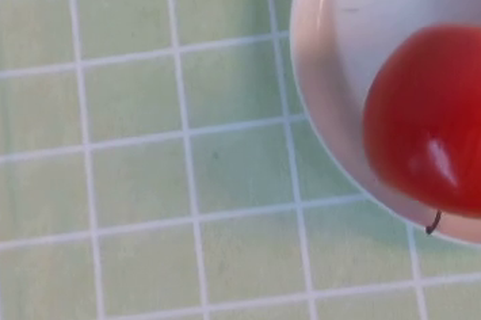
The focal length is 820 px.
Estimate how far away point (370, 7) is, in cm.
38.6
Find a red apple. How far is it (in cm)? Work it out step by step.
Position in the image: (470, 103)
Endpoints: (462, 215), (478, 27)
Size in the image = √((478 − 462)² + (215 − 27)²) = 189 px
Real size ≈ 7.2 cm
Depth = focal length × real size / size in the image = 820 × 7.2 / 189 = 31.2 cm
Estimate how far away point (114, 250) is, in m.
0.386
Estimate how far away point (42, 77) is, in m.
0.402
